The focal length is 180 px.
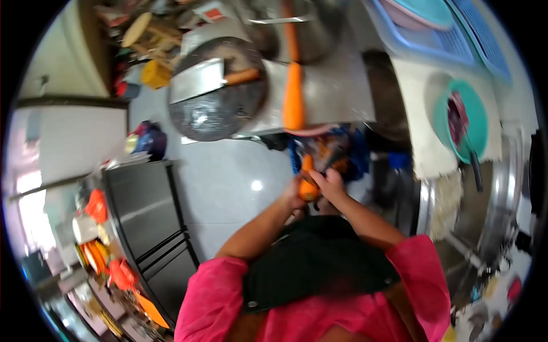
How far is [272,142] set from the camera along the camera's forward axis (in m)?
0.97

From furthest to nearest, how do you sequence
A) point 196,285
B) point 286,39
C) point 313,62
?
point 313,62 > point 286,39 > point 196,285

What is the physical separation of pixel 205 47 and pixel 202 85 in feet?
0.53

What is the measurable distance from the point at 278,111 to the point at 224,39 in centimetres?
30.8

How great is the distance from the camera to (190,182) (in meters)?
1.40

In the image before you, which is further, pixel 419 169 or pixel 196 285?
pixel 419 169

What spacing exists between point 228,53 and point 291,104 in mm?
257

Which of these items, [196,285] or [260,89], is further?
[260,89]

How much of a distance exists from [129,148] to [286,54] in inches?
61.71

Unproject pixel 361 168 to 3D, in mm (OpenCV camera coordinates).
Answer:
(395, -27, 747)

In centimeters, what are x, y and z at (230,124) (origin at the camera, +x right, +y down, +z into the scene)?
(-12.5, -13.6, 45.6)

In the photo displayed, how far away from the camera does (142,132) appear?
1.18m

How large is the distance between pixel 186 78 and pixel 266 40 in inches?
11.31

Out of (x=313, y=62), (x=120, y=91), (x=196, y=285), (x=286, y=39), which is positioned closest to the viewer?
(x=196, y=285)

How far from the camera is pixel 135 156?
3.190ft

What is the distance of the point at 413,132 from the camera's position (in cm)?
33.4

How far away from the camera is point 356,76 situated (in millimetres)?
399

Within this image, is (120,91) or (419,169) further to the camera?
(120,91)

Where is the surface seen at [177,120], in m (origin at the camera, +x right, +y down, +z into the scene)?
(-0.319, -0.172, 0.482)

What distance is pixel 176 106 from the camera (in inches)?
18.57

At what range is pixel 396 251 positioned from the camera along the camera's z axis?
258 mm

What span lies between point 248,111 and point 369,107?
1.091 feet

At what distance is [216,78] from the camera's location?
0.42m
